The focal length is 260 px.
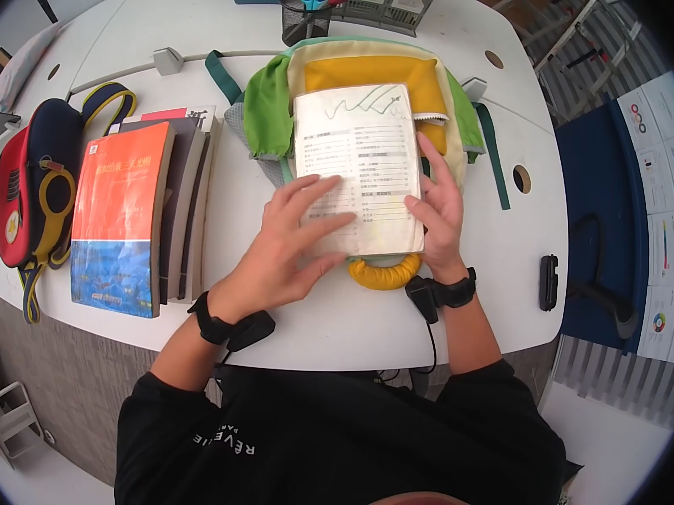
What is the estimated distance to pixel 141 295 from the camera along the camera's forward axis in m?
0.199

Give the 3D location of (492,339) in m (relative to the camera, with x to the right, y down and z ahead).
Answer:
(0.234, 0.129, 0.320)

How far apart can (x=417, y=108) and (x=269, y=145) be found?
0.623 ft

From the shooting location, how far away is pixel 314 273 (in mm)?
261

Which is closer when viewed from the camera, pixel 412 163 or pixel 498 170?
pixel 412 163

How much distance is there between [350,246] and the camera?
0.295 meters

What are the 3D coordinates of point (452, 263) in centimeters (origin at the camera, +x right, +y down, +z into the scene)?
(13.5, 1.3, 28.1)

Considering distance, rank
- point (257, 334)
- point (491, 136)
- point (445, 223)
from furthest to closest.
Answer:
point (491, 136) → point (257, 334) → point (445, 223)

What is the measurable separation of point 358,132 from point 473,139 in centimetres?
16.5

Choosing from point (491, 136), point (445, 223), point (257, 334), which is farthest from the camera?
point (491, 136)

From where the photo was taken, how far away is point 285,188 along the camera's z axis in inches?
10.12

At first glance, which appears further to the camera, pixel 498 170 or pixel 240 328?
pixel 498 170

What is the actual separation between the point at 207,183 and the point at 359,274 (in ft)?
0.780

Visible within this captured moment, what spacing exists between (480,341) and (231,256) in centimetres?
36.3

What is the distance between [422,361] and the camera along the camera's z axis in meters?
0.357

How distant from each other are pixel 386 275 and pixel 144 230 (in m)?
0.281

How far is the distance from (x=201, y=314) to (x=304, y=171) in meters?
0.202

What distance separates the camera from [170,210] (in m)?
0.228

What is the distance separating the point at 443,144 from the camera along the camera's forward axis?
305mm

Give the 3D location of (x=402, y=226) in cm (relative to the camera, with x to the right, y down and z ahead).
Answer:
(7.5, -3.0, 28.8)

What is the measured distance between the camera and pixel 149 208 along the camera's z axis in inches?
7.83

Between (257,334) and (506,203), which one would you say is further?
(506,203)

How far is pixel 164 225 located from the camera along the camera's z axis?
0.227 metres
